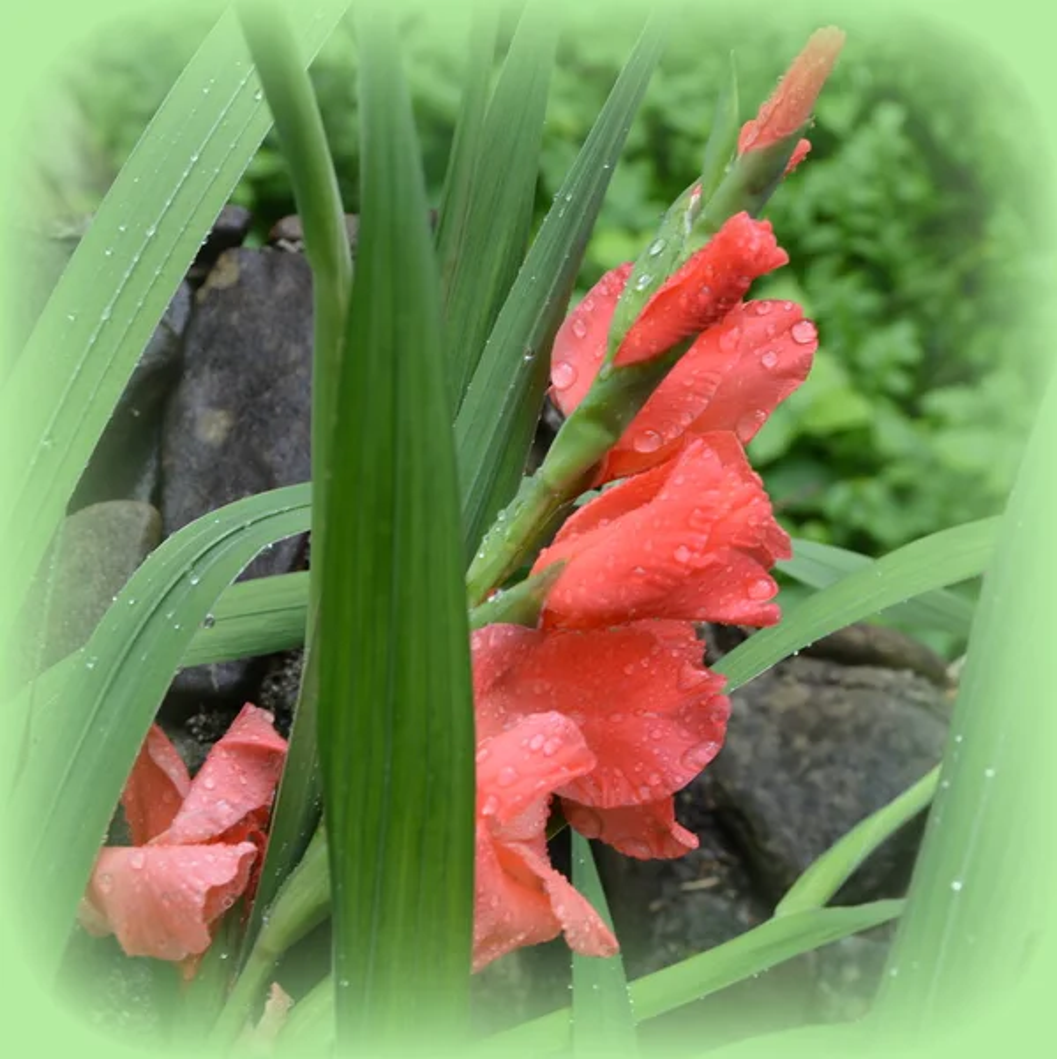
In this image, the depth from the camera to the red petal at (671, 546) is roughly 52.8 cm.
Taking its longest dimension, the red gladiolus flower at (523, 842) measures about 9.2 cm.
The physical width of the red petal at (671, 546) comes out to 4.7 cm.
